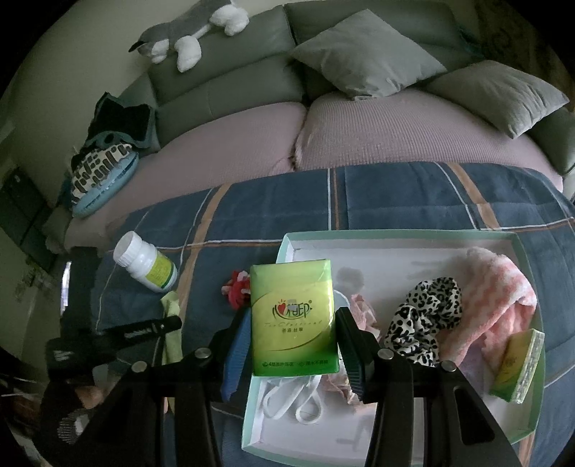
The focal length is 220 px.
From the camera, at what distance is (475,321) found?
124 mm

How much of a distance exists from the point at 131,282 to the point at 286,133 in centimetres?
51.7

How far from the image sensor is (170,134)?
33.93 inches

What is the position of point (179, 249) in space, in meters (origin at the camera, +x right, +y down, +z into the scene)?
(-0.185, -0.007, 0.336)

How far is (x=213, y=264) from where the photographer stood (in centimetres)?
29.0

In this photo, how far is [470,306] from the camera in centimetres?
13.4

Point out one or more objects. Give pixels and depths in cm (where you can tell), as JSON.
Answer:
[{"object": "green plastic tissue pack", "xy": [294, 320], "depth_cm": 10.8}, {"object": "pink towel", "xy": [500, 298]}, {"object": "shallow mint-rimmed box", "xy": [395, 235], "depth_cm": 21.6}, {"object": "blue plaid blanket", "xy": [395, 194], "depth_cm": 27.5}, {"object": "leopard-print fabric", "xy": [428, 316], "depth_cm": 15.8}, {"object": "white straps", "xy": [291, 399], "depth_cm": 16.4}]

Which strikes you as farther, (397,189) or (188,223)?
(188,223)

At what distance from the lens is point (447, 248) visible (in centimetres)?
20.7

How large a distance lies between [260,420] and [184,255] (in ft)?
0.86

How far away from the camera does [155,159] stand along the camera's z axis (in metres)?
0.75

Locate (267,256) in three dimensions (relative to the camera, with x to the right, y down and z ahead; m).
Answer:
(-0.029, 0.003, 0.275)

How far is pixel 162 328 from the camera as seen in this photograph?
0.16m

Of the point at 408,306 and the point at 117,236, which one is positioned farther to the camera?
the point at 117,236

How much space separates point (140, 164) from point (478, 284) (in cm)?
124.2

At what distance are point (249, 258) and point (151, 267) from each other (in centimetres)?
14.2

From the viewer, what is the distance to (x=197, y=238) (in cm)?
33.2

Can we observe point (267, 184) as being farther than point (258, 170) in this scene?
No
